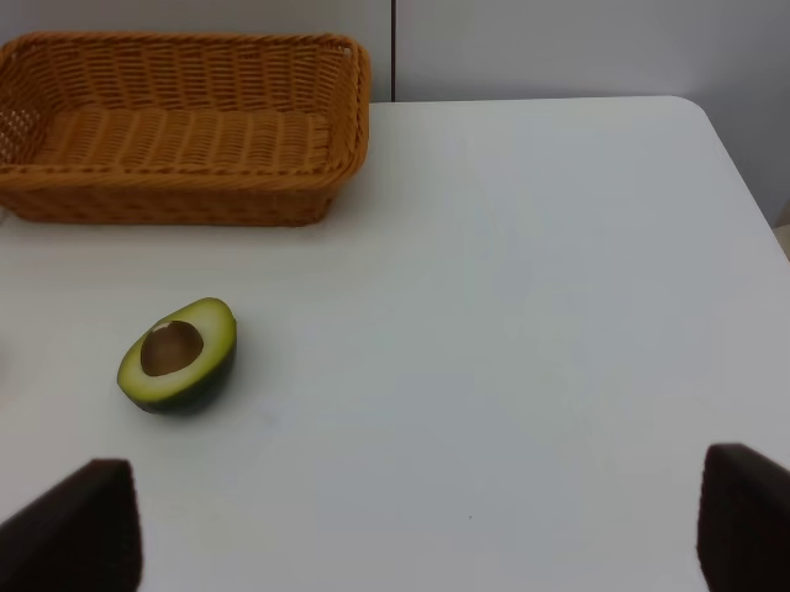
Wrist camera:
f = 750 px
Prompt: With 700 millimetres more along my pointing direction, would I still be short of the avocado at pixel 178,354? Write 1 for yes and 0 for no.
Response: 0

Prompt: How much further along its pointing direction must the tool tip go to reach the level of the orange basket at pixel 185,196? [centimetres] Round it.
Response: 41 centimetres.

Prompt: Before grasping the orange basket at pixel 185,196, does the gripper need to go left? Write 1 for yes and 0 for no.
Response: 1

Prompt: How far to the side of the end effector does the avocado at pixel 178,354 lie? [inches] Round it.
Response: Left 5 inches.

